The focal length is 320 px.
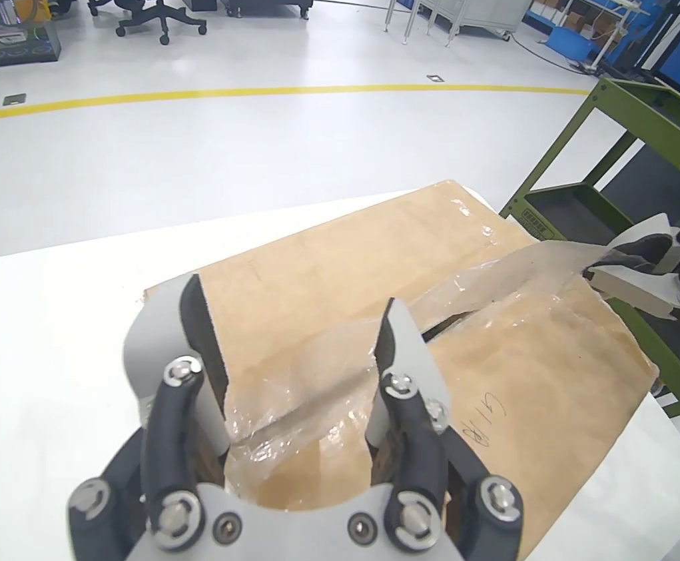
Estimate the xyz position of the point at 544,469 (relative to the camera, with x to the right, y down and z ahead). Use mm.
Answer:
(122, 111, 189)

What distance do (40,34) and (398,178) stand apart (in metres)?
2.41

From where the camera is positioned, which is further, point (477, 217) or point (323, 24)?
point (323, 24)

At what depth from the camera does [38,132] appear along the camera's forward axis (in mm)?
1381

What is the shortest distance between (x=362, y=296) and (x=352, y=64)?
2.95 m

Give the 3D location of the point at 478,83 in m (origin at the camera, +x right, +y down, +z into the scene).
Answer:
(1.196, -1.705, 2.963)

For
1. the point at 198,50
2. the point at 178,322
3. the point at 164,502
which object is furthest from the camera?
the point at 198,50

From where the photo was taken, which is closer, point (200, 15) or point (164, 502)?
point (164, 502)

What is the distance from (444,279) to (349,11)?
438.8 cm

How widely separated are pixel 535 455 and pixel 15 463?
0.42 m

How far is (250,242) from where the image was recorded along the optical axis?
0.46 m

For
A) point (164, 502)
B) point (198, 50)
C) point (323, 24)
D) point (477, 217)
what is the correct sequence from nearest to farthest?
1. point (164, 502)
2. point (477, 217)
3. point (198, 50)
4. point (323, 24)

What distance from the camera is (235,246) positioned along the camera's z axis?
1.456ft

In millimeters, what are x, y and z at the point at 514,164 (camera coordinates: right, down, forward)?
(1114, -738, 2205)

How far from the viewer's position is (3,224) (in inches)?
40.86

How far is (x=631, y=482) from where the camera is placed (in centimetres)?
36.6

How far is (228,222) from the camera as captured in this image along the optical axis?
46.6cm

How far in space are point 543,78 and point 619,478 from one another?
424.2 centimetres

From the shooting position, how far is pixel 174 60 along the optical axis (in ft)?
6.86

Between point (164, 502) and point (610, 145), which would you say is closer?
point (164, 502)

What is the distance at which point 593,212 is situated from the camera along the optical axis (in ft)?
3.67

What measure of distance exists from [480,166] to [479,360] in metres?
2.15

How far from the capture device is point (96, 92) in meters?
1.68
